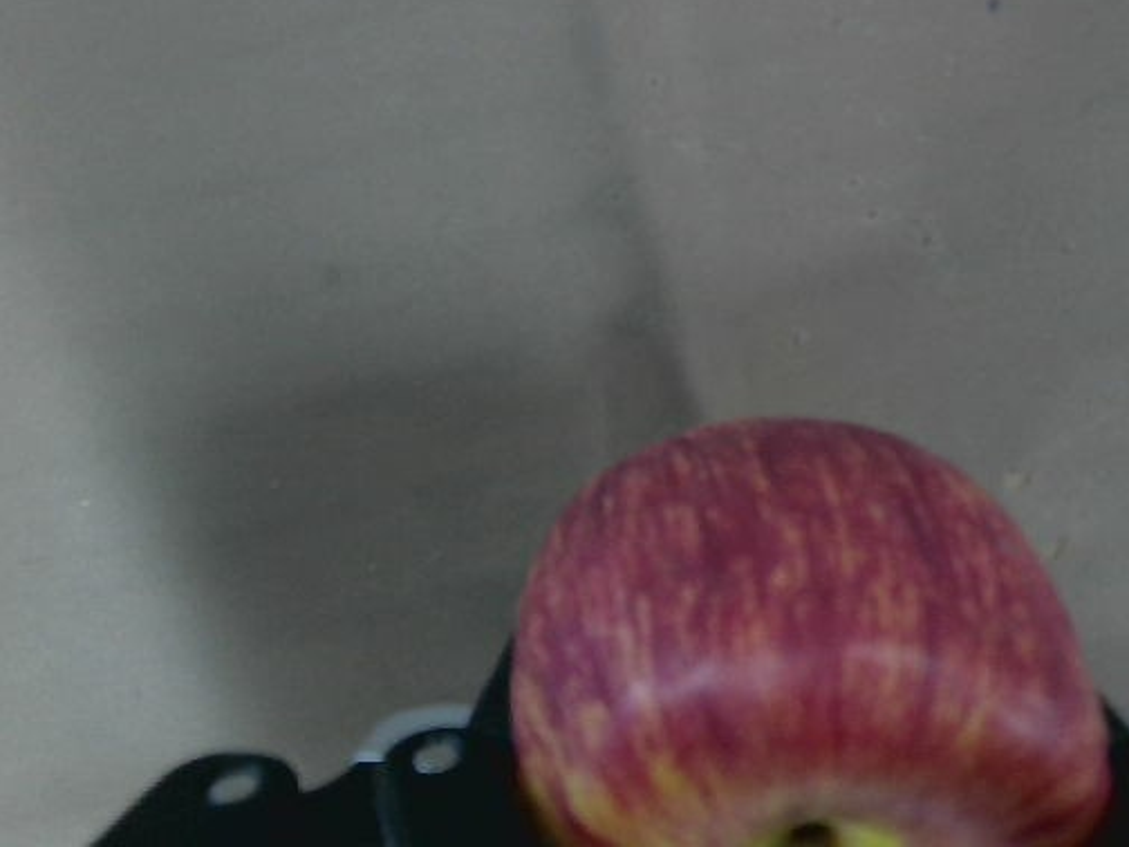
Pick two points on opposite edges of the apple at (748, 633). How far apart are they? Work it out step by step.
Real size ≈ 6.1 cm
Endpoints: (516, 633), (1074, 633)
Size in the image = 1074 - 516 = 558 px
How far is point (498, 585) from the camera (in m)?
0.179
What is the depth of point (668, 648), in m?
0.103
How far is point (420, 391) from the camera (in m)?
0.171
